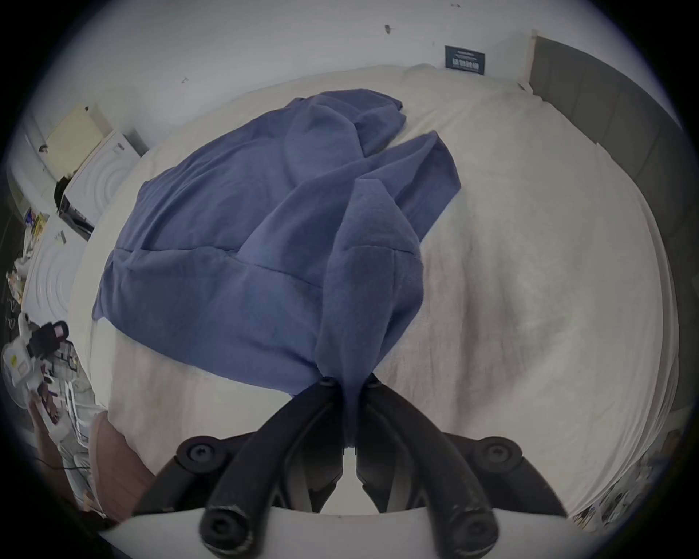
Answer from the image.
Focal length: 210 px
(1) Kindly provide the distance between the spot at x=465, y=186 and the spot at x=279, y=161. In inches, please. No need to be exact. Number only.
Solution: 8
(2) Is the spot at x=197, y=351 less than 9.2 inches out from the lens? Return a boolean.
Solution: True
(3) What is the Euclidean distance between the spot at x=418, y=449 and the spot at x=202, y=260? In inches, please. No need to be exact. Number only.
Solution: 8
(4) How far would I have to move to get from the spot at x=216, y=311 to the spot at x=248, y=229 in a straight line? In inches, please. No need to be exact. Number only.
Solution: 3
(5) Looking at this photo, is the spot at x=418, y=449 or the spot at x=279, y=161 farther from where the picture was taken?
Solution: spot at x=279, y=161
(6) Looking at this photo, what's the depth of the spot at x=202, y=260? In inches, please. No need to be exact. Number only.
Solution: 6
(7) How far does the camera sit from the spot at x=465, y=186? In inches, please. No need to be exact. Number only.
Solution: 6
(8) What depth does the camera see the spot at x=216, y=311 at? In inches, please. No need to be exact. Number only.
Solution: 6
